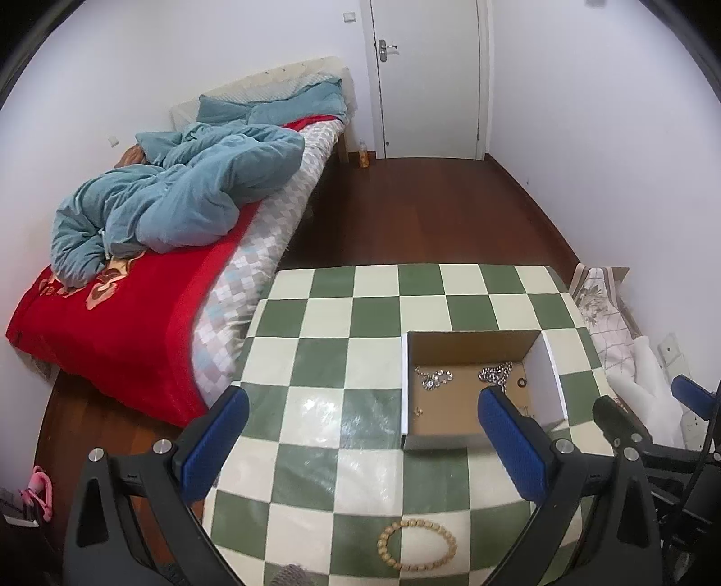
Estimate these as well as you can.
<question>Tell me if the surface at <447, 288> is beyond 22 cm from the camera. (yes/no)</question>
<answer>Yes</answer>
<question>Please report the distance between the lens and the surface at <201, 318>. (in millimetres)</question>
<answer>It's roughly 413 mm from the lens.</answer>
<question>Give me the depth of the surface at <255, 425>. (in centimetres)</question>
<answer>I'd estimate 31.9 cm.</answer>
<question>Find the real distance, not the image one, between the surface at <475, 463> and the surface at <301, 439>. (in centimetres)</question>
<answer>The distance is about 21.0 cm.</answer>
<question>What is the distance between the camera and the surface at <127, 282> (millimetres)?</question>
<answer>484 mm or so.</answer>
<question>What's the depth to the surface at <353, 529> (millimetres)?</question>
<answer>228 mm or so.</answer>
